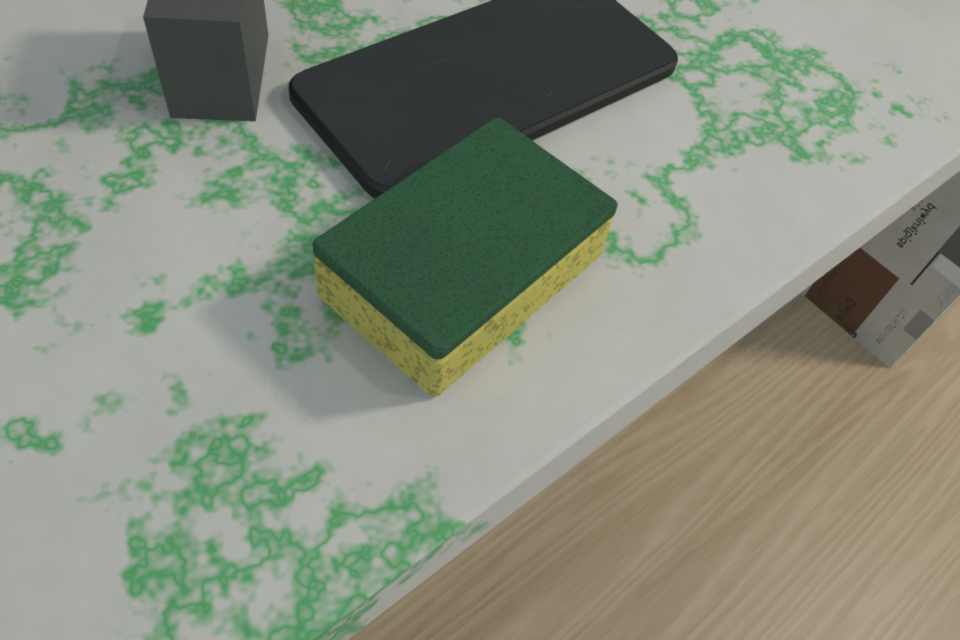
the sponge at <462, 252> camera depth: 271mm
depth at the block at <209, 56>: 310mm
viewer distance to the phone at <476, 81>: 350mm
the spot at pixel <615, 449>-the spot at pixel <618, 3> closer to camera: the spot at pixel <618, 3>
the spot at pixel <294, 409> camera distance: 267mm
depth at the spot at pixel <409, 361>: 267mm
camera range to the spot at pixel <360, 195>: 320mm
